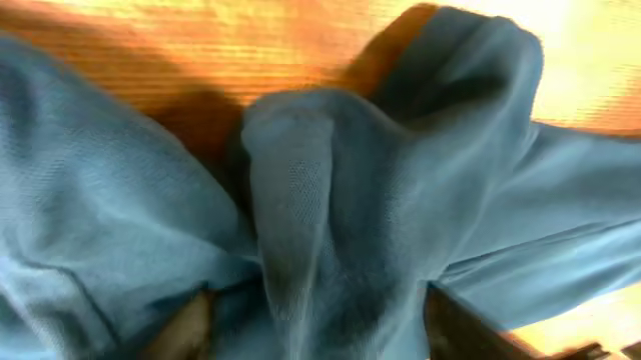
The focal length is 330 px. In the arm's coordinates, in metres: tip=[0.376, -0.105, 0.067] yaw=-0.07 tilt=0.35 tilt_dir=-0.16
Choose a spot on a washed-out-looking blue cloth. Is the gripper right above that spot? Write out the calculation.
Washed-out-looking blue cloth: pixel (417, 189)
Going straight down, the gripper lands at: (301, 258)
Gap right in the image ≈ 0.052 m
Gap up in the image ≈ 0.011 m
Image right, in the arm's axes = (cos(yaw), sin(yaw)) = (cos(-0.07), sin(-0.07)) = (0.998, -0.070)
Image up, in the arm's axes = (-sin(yaw), cos(yaw)) = (0.070, 0.998)
Move = gap right × image right + gap up × image up = 0.052 × (0.998, -0.070) + 0.011 × (0.070, 0.998) = (0.053, 0.007) m
Target = tip + move = (0.376, -0.105) + (0.053, 0.007) = (0.429, -0.098) m
Length of the move = √(0.053² + 0.007²) = 0.053 m
Lined up (within 0.02 m)? 0.053 ≥ 0.02, so no
